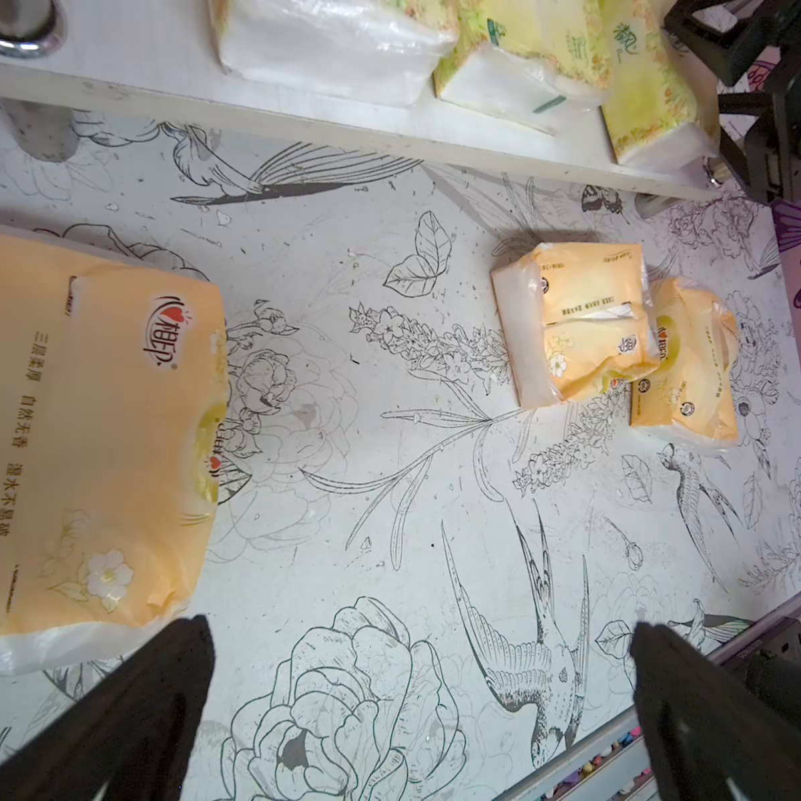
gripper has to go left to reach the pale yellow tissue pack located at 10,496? Yes
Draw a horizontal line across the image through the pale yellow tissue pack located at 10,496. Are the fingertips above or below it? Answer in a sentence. In the image, the fingertips are below the pale yellow tissue pack located at 10,496.
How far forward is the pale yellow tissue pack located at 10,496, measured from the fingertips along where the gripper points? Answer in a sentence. The fingertips would come level with the pale yellow tissue pack located at 10,496 after a forward move of 2.0 in.
